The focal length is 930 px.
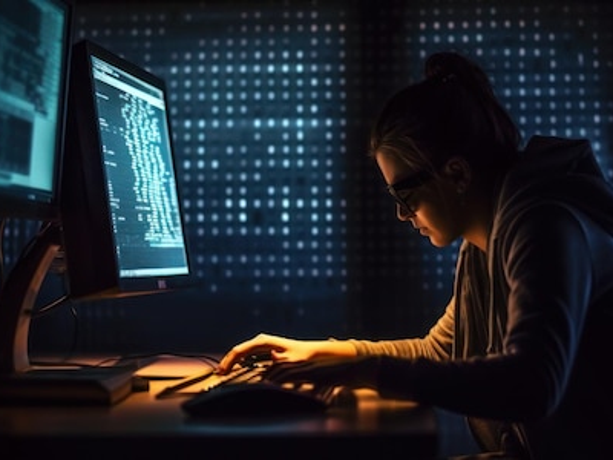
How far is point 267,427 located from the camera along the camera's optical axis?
3.51 feet

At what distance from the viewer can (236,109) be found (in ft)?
9.42

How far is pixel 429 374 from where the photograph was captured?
1.19 metres

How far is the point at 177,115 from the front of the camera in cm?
289

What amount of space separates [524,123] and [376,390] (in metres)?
1.79

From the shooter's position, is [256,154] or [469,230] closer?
[469,230]

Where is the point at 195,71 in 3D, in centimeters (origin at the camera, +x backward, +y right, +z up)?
(-289, -34, 49)

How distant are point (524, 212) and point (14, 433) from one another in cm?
76

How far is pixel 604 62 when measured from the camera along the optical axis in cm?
282

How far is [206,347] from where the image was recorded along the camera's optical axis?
2906 mm

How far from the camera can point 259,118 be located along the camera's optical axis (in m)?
2.87

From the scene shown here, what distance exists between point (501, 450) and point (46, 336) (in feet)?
4.66

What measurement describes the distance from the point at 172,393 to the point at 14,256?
1695mm

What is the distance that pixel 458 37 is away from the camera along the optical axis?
284 centimetres

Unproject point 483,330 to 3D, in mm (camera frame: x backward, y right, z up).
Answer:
(-1762, 336, -190)

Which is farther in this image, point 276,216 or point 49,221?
point 276,216

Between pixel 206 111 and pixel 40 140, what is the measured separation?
1.53 meters

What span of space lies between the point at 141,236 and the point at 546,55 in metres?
1.66

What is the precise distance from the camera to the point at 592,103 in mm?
2818

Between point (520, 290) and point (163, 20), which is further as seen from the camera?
point (163, 20)

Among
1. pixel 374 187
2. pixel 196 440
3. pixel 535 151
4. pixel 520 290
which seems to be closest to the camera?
pixel 196 440

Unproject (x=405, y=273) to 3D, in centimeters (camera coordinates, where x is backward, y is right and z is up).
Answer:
(-284, 30, -13)

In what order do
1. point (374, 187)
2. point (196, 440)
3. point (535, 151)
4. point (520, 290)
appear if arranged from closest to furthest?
point (196, 440) → point (520, 290) → point (535, 151) → point (374, 187)
